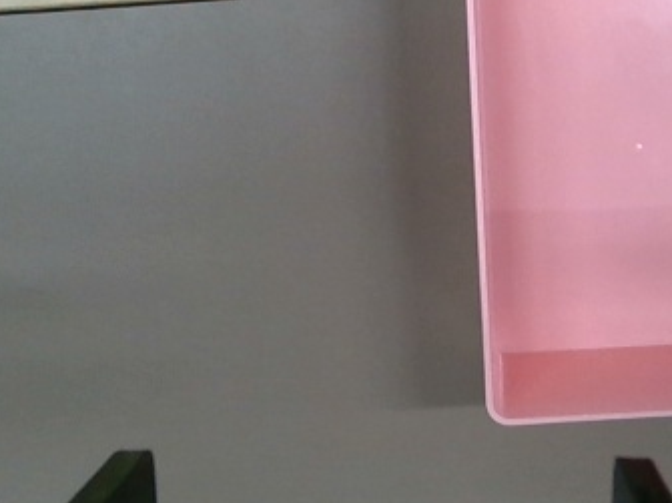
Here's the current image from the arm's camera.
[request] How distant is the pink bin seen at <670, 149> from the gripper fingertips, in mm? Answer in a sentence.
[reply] Measured from the fingertips, the pink bin seen at <670, 149> is 443 millimetres away.
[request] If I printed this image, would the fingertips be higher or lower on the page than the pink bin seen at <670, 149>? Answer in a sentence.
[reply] In the image, the fingertips appear lower than the pink bin seen at <670, 149>.
